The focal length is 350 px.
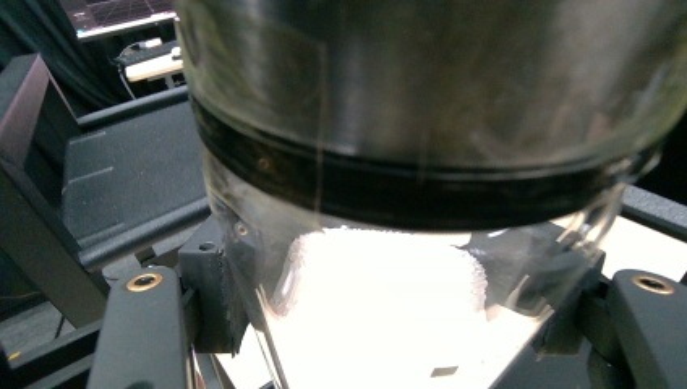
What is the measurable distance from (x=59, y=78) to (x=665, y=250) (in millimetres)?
2190

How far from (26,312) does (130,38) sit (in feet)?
3.866

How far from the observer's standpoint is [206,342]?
82mm

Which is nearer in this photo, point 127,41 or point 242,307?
point 242,307

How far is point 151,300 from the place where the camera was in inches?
2.57

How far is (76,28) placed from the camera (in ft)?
4.473

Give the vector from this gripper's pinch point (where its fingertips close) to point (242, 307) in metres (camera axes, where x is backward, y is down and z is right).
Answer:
(0.028, 0.020, -0.034)

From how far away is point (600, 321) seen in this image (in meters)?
0.072

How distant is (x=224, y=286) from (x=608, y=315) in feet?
0.264

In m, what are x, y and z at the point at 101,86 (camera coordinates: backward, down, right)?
(-1.723, -0.534, -1.198)

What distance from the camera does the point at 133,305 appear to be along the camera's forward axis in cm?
6.4

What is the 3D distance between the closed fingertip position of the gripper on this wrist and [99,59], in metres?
2.044

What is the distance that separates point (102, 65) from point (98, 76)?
6.6 cm

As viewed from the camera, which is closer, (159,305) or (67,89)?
(159,305)

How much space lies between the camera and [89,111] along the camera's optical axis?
173.7cm

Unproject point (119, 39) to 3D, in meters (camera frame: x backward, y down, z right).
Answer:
(-1.517, -0.675, -0.978)

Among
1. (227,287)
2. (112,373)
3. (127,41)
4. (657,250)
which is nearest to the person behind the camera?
(112,373)

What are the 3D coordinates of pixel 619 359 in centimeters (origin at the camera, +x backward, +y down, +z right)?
(-6.7, 3.2, 5.3)

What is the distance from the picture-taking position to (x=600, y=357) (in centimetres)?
7.2

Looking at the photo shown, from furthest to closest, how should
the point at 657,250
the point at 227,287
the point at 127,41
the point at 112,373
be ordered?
the point at 127,41 > the point at 657,250 > the point at 227,287 > the point at 112,373

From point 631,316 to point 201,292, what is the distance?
0.275 ft

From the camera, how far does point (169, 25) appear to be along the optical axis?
1554 mm

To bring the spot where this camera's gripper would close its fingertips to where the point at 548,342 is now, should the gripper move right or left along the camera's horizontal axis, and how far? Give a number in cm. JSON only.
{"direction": "right", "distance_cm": 3.7}

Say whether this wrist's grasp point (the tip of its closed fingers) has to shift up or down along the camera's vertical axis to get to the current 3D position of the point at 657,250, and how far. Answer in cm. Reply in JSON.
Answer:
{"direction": "down", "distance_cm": 6.6}

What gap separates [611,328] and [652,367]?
17mm

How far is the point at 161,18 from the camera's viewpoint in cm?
150.1

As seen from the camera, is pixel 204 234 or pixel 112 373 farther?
pixel 204 234
